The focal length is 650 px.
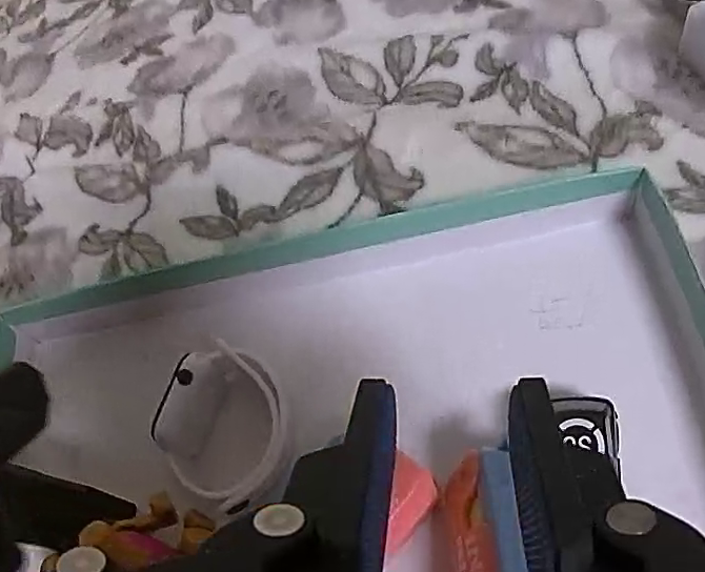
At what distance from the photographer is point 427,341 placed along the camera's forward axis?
24.2 centimetres

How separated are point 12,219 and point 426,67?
244 mm

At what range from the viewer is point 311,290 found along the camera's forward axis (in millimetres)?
262

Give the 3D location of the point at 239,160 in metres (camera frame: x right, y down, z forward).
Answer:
(-0.056, -0.060, 0.306)

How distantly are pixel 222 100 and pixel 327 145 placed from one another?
81mm

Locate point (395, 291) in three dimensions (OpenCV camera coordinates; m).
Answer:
(0.017, 0.002, 0.254)

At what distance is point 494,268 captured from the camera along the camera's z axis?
9.79 inches

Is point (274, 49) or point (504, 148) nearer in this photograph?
point (504, 148)

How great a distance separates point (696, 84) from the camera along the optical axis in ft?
0.88

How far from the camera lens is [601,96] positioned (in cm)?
27.8

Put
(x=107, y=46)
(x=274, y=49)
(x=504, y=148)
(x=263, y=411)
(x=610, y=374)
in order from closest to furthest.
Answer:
1. (x=610, y=374)
2. (x=263, y=411)
3. (x=504, y=148)
4. (x=274, y=49)
5. (x=107, y=46)

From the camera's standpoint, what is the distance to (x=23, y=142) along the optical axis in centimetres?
35.6

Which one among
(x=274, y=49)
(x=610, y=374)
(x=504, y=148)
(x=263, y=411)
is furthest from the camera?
(x=274, y=49)

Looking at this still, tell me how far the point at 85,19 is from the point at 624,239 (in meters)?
0.39

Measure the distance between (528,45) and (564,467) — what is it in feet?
0.87

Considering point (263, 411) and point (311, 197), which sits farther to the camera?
point (311, 197)

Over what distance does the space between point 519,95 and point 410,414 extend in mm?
160

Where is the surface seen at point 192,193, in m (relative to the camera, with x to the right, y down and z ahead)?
(-0.078, -0.043, 0.304)

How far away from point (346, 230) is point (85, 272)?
0.468ft

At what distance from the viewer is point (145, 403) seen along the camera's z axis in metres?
0.26

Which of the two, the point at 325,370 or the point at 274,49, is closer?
the point at 325,370

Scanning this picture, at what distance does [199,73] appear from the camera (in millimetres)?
348

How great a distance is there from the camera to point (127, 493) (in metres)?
0.24
